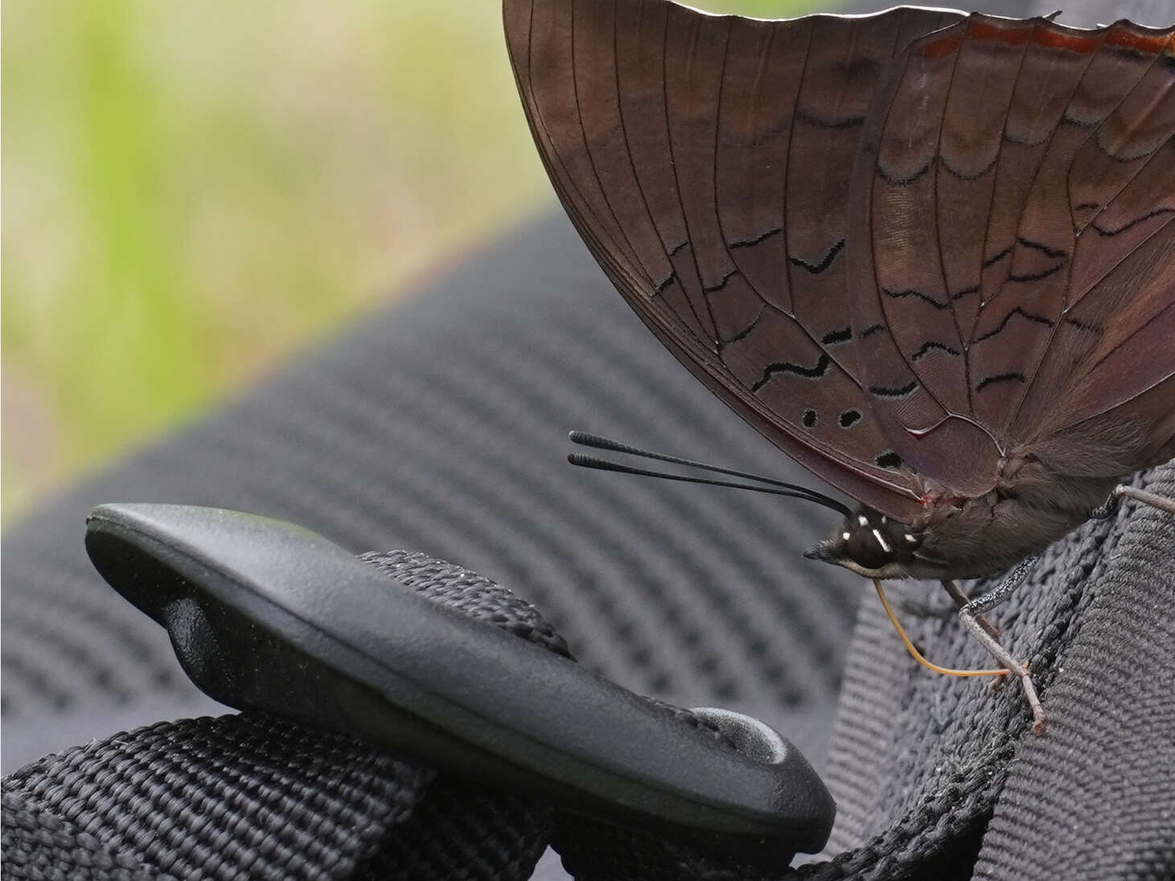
**For the plastic buckle piece and the brown butterfly at (x=952, y=241), whose distance to the camera is larger?**
The brown butterfly.

**How far into the scene is the surface at (x=962, y=178), counting from the camera? No need to be exact.**
Around 14 centimeters.

**Which of these is closer to the viewer: the surface at (x=325, y=505) or the surface at (x=847, y=446)?**
The surface at (x=847, y=446).

**Compute the depth of the surface at (x=739, y=126) in camera coordinates. No need to be exact.**
Around 13 centimeters.

**Estimate the real-world distance between the plastic buckle piece at (x=441, y=682) and the brown butterfly at (x=952, y=241). No need to be exact.**
Around 4 centimeters.

